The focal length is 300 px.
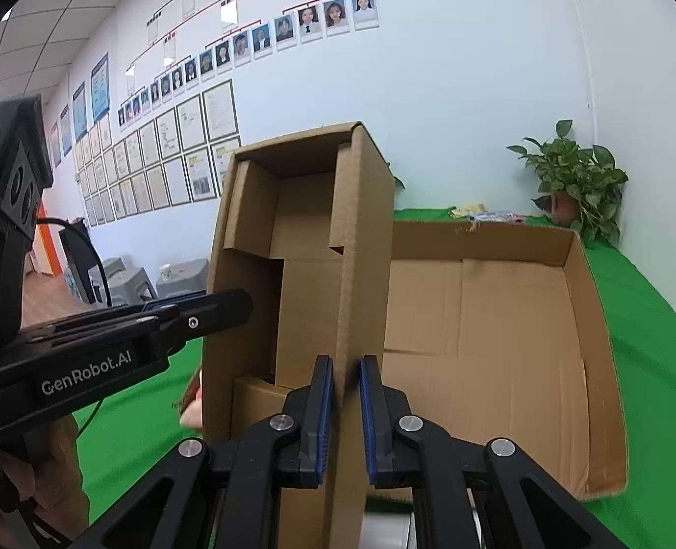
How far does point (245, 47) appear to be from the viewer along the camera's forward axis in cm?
125.4

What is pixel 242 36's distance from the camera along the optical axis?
1222mm

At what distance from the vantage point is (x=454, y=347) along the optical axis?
0.39 metres

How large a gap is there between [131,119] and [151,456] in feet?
8.47

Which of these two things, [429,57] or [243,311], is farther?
[429,57]

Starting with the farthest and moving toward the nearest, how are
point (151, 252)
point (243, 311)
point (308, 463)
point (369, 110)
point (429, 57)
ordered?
1. point (151, 252)
2. point (369, 110)
3. point (429, 57)
4. point (243, 311)
5. point (308, 463)

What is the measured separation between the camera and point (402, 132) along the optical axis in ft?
3.91

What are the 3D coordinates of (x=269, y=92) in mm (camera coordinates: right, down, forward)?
(-357, -943, 1332)

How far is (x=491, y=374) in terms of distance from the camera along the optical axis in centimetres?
34.2

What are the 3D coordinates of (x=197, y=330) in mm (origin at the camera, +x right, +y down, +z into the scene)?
(-58, 23, 114)

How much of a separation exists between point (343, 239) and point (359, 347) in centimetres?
4.4

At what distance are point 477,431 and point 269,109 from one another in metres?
1.59

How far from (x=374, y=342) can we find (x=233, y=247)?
0.273 feet

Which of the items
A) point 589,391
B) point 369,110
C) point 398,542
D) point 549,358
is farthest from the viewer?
point 369,110

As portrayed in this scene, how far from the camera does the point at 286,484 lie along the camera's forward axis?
0.06m

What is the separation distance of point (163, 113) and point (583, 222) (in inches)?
96.78

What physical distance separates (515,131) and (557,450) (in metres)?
1.20

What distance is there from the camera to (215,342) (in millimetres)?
141

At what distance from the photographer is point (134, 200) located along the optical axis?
7.093ft

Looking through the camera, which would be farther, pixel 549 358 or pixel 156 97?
pixel 156 97

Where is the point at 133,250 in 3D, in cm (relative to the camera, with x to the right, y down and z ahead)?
(-199.6, -25.0, 245.0)

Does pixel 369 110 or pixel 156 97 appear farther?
pixel 156 97

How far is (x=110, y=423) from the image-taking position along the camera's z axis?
363 mm
